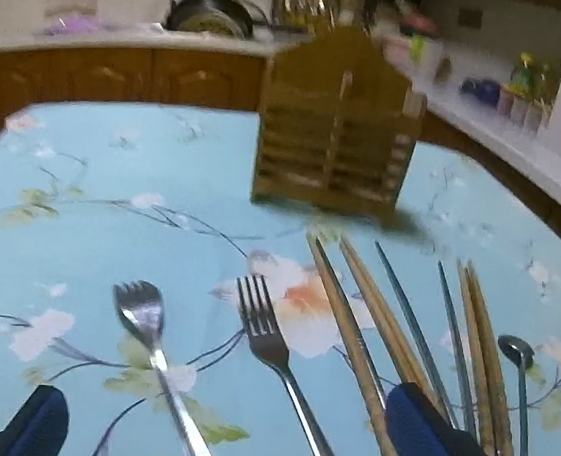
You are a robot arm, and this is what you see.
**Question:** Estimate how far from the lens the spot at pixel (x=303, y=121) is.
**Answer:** ~0.366 m.

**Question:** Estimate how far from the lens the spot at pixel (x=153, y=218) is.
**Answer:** ~0.339 m.

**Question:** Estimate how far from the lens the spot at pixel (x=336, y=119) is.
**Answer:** ~0.364 m.

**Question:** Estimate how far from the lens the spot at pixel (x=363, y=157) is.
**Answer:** ~0.383 m.

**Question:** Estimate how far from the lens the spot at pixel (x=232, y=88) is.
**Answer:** ~1.351 m.

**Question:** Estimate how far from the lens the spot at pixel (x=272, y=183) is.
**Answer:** ~0.397 m.

